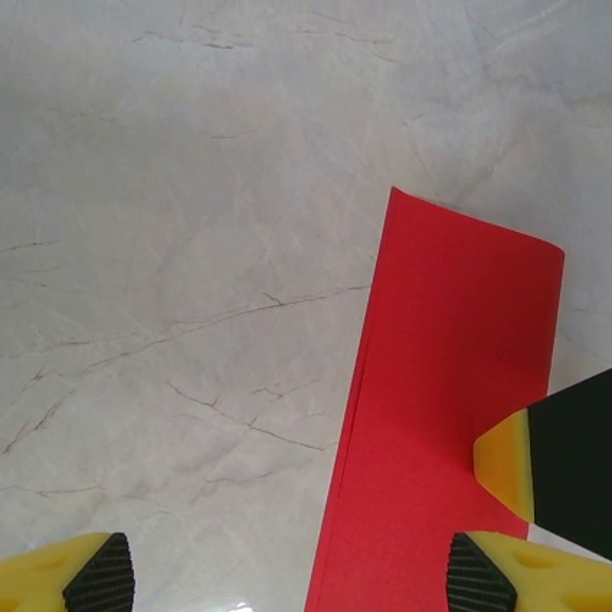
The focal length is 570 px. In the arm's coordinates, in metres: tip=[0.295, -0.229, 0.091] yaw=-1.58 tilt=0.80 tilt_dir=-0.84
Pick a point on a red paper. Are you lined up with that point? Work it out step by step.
Red paper: at (437, 477)
Going straight down, the gripper lands at: (121, 491)
Error right in the image ≈ 0.115 m
Error up in the image ≈ -0.007 m, after correcting for the viewing angle (in raw pixels, the point is above the landing spot)
Image right, in the arm's axes = (cos(yaw), sin(yaw)) = (cos(-1.58), sin(-1.58)) = (-0.009, -1.000)
Image up, in the arm's axes = (-sin(yaw), cos(yaw)) = (1.000, -0.009)
Move = error right · image right + error up · image up = 0.115 · (-0.009, -1.000) + (-0.007) · (1.000, -0.009) = (-0.008, -0.115) m
New position = tip + move = (0.295, -0.229) + (-0.008, -0.115) = (0.287, -0.344) m
Length of the move = √((-0.008)² + (-0.115)²) = 0.115 m
Lined up (within 0.02 m)? 0.115 ≥ 0.02, so no
